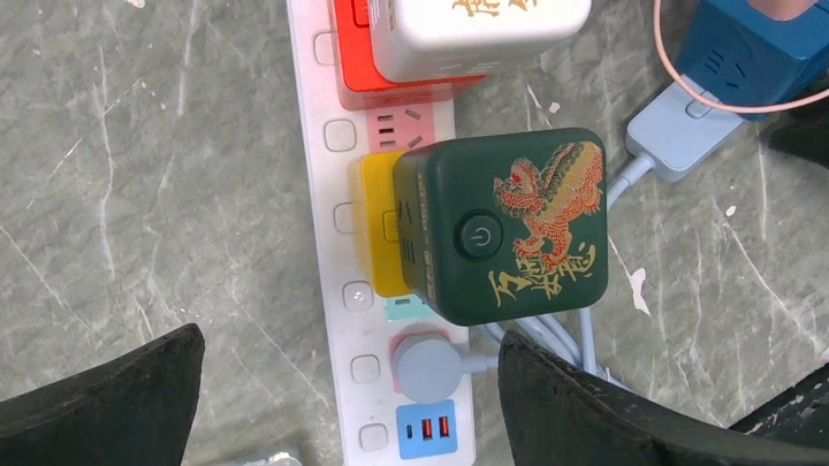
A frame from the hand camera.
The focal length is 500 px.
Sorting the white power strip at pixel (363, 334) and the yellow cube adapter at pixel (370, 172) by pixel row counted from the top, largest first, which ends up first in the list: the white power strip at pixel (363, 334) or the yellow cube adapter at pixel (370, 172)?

the white power strip

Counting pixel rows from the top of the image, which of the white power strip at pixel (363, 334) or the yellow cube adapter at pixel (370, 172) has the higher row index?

the white power strip

